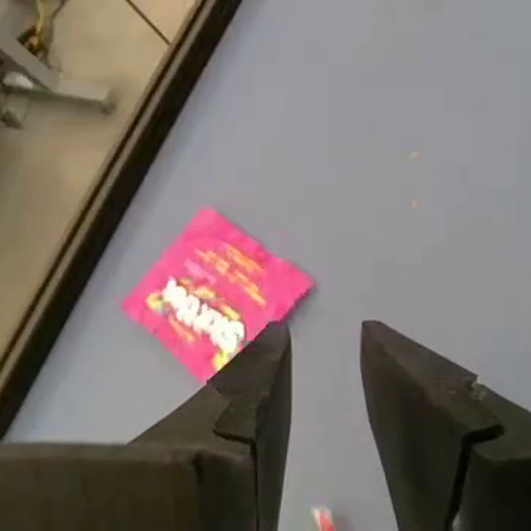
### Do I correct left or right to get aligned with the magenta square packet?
left

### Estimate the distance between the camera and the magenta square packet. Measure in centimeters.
25.4 cm

